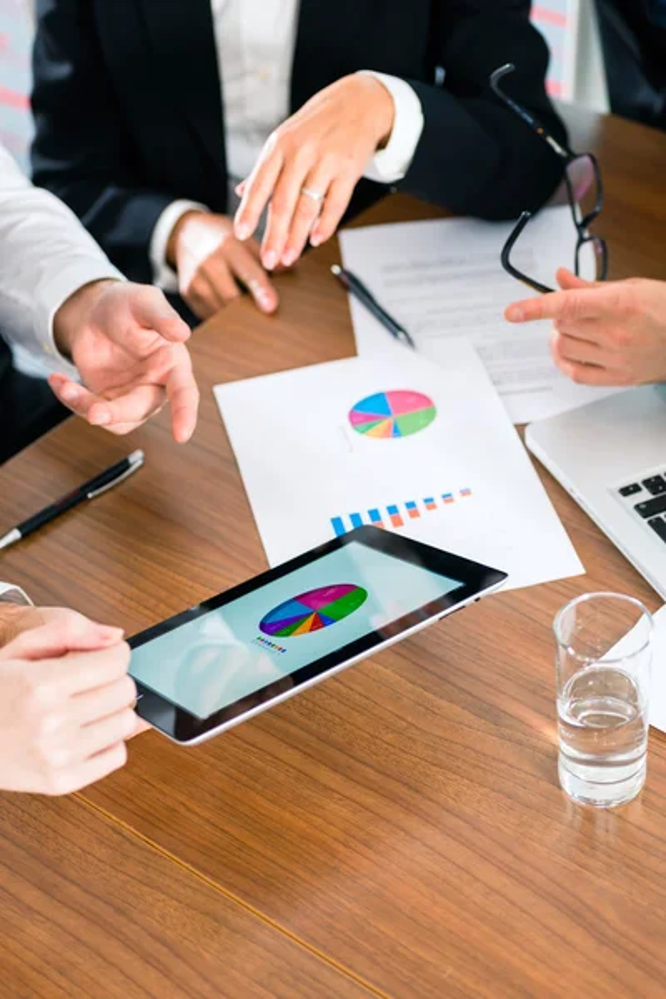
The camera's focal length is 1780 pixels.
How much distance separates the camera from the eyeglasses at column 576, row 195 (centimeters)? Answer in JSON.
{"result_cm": 134}
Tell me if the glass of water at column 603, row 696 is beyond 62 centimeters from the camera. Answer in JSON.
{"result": true}
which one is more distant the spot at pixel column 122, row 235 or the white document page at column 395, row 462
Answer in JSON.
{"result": "spot at pixel column 122, row 235"}
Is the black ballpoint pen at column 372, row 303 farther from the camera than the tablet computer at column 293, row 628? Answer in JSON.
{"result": true}
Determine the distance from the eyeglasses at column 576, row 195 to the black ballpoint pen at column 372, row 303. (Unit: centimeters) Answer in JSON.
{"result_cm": 18}
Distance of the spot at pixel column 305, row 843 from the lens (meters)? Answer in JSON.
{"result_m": 0.97}
